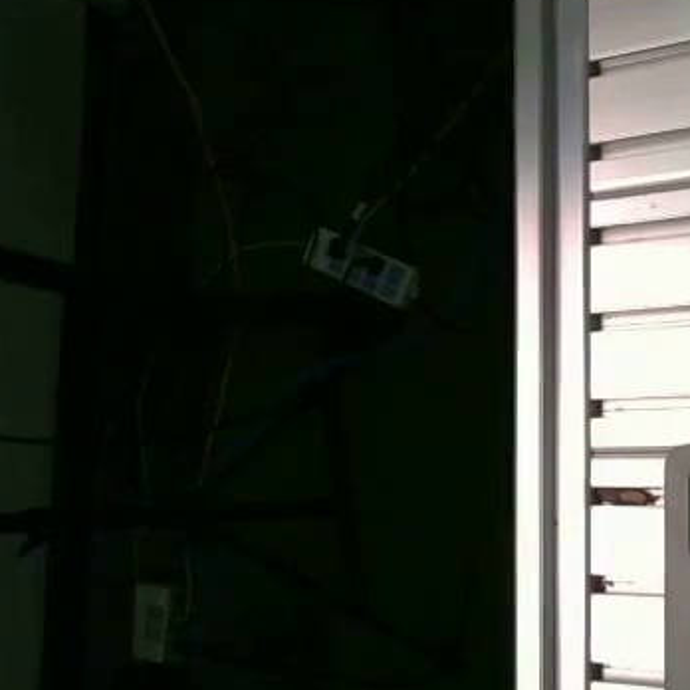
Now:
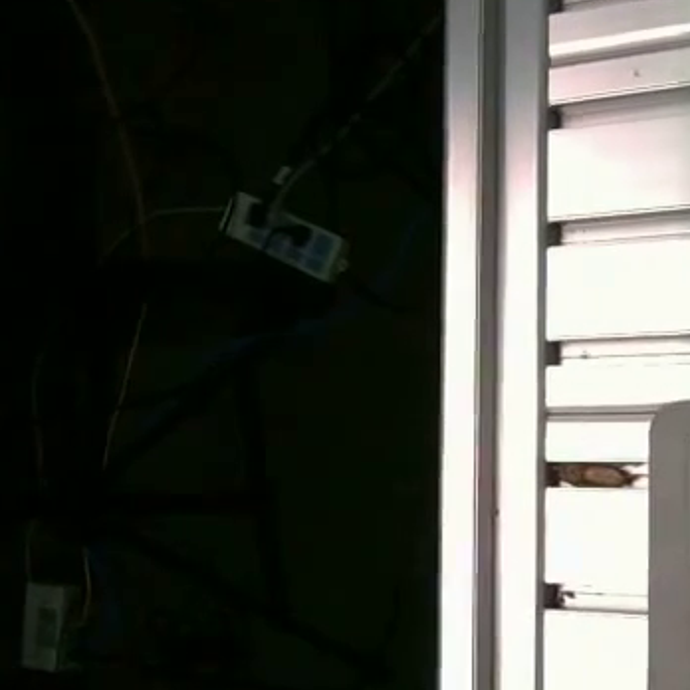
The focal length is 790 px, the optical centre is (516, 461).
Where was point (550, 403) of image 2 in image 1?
[594, 445]
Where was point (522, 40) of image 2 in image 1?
[571, 181]
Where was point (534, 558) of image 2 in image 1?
[583, 557]
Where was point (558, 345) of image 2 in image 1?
[600, 402]
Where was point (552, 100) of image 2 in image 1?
[593, 224]
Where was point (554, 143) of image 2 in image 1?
[594, 256]
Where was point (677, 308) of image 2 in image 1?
[683, 376]
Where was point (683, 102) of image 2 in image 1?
[686, 228]
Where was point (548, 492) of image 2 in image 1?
[593, 509]
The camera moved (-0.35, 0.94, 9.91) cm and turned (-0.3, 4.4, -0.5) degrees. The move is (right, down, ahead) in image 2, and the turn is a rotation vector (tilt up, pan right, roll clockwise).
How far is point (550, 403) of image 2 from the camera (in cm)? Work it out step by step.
Match in image 1: (594, 445)
Lens distortion: small
Without the rotation = (594, 445) rotated by (0.3, -4.4, 0.5) degrees = (533, 441)
Disparity in y = 441 - 403 = 38 px
Pixels from centre = 441 - 461 = -20 px
Depth = (focal length × move down - pixels from centre × move ahead) / disparity = (790 × 0.94 - (-20) × 9.91) / 38 = (742.6 - (-198.2)) / 38 = 940.8 / 38 = 24.8 cm
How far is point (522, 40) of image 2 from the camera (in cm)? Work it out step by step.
Match in image 1: (571, 181)
Lens distortion: small
Without the rotation = (571, 181) rotated by (0.3, -4.4, 0.5) degrees = (513, 177)
Disparity in y = 177 - 40 = 137 px
Pixels from centre = 177 - 461 = -284 px
Depth = (focal length × move down - pixels from centre × move ahead) / disparity = (790 × 0.94 - (-284) × 9.91) / 137 = (742.6 - (-2814.44)) / 137 = 3557.04 / 137 = 26.0 cm
